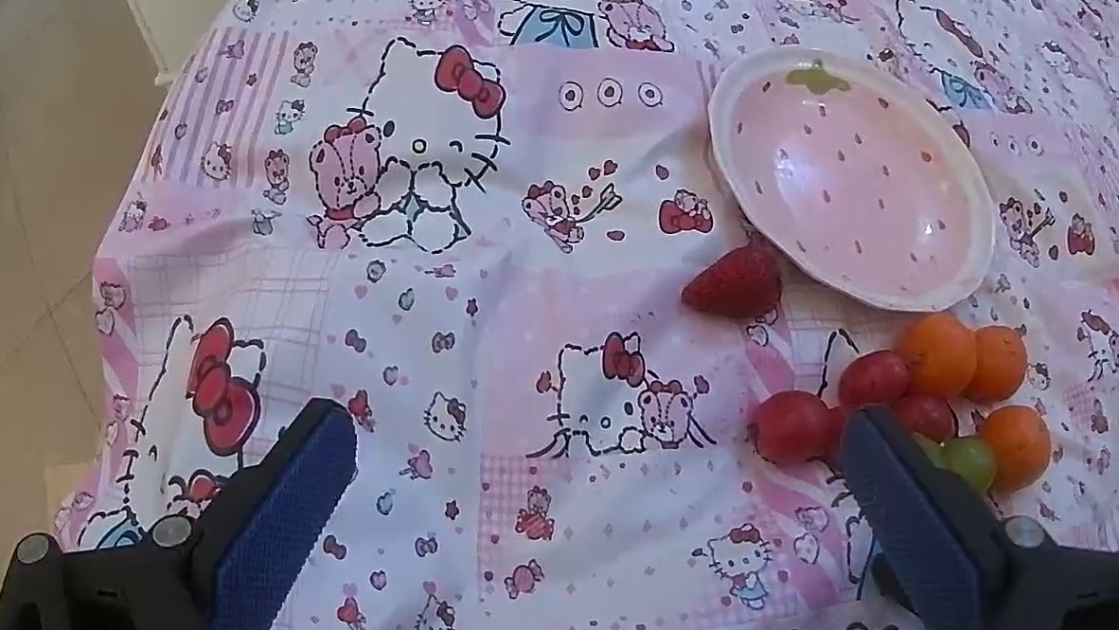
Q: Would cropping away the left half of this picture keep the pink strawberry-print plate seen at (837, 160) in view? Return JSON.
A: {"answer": "yes"}
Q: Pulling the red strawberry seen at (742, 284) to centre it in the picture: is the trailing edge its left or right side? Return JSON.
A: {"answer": "right"}
